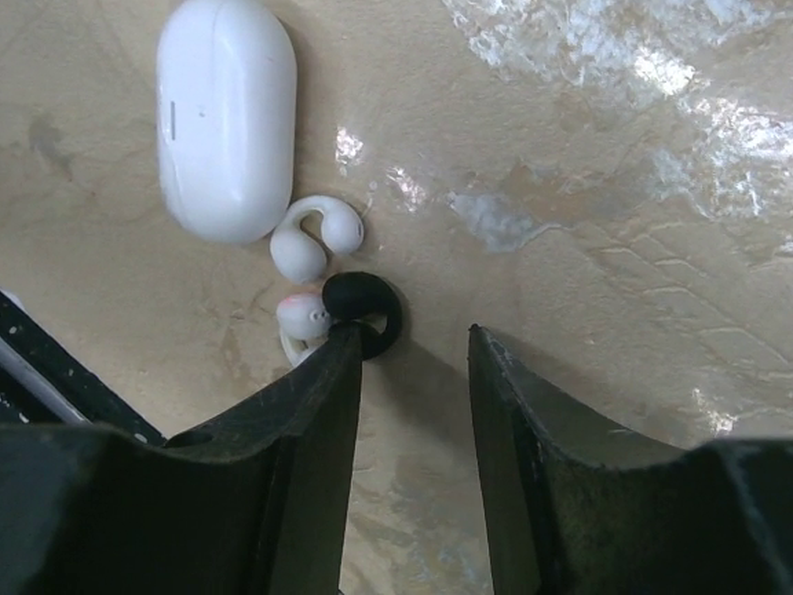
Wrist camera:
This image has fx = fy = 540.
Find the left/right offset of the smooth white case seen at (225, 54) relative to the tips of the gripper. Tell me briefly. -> Just about 4.7 centimeters left.
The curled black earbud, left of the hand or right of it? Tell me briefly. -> Confirmed: left.
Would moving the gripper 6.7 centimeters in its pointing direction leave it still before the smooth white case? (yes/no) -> no
